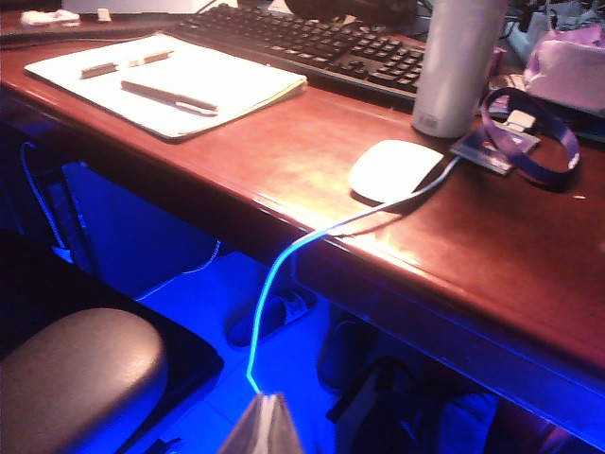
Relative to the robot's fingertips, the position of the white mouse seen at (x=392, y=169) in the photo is higher.
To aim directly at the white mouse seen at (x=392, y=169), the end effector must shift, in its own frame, down.
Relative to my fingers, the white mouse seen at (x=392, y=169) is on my right.
